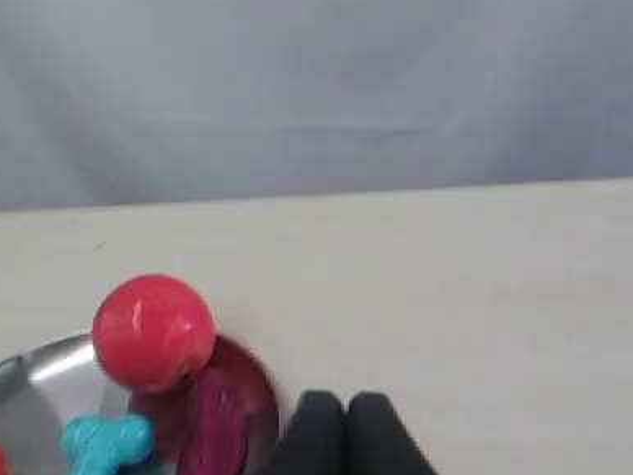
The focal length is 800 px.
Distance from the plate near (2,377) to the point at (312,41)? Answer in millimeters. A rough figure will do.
611 mm
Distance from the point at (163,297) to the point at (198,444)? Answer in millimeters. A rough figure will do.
108 mm
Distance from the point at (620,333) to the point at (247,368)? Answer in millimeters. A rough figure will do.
255 mm
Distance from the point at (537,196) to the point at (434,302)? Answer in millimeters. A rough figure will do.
168 mm
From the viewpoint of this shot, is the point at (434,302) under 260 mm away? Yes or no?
no
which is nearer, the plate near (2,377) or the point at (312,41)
the plate near (2,377)
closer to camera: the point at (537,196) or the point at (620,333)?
the point at (620,333)
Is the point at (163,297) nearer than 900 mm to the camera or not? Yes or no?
yes
